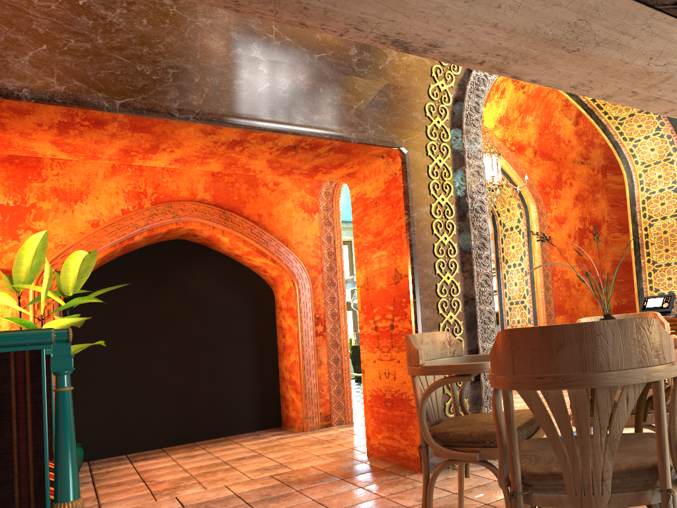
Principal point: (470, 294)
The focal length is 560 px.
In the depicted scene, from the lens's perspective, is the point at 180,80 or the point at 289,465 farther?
the point at 289,465

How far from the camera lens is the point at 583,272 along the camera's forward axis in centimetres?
1057

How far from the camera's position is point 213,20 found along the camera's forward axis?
12.9ft

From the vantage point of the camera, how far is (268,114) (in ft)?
13.4

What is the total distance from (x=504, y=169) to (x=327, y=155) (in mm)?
5309

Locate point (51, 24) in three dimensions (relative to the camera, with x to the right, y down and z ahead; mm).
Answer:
(-2558, -1617, 3372)

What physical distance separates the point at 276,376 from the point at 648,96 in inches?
249

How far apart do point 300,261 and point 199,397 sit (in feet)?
7.09

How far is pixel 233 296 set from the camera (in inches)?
301

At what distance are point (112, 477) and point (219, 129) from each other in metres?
3.79

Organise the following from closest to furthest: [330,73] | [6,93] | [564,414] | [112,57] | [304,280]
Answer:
[564,414]
[6,93]
[112,57]
[330,73]
[304,280]

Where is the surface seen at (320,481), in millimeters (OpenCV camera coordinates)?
(-1248, 1558, 4682)

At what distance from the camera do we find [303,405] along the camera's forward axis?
7.25 meters

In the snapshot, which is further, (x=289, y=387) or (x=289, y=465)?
(x=289, y=387)

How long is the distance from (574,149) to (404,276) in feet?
22.5

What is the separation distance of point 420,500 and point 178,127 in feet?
10.1

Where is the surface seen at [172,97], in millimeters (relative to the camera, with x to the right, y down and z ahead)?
(-2019, -1303, 3731)

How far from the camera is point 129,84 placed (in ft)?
11.8

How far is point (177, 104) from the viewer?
3.74 metres

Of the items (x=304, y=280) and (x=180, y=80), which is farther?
(x=304, y=280)

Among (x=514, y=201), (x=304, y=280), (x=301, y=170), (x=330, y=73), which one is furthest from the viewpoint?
(x=514, y=201)

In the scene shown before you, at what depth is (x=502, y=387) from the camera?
1988 millimetres

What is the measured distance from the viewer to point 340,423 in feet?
24.7
